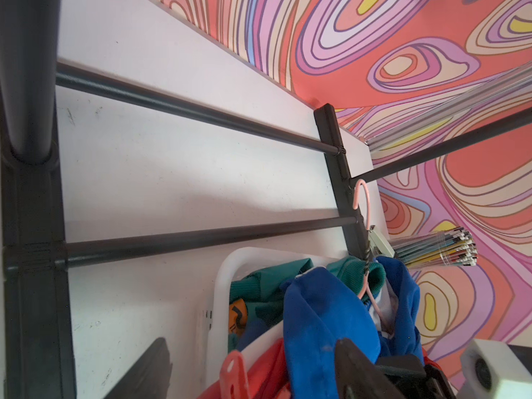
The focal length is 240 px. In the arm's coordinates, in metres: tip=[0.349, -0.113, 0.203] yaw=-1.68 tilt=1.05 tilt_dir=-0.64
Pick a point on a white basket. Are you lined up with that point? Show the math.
White basket: at (247, 260)
Spot straight below the gripper: (115, 332)
Error right in the picture ≈ 0.068 m
Error up in the picture ≈ 0.055 m
Picture right, in the arm's axes = (cos(yaw), sin(yaw)) = (cos(-1.68), sin(-1.68)) = (-0.109, -0.994)
Picture up, in the arm's axes = (-sin(yaw), cos(yaw)) = (0.994, -0.109)
Move = error right × picture right + error up × picture up = 0.068 × (-0.109, -0.994) + 0.055 × (0.994, -0.109) = (0.047, -0.074) m
Goal = tip + move = (0.349, -0.113) + (0.047, -0.074) = (0.396, -0.187) m
Distance to move = √(0.047² + (-0.074)²) = 0.088 m
Lined up (within 0.02 m)? 0.088 ≥ 0.02, so no
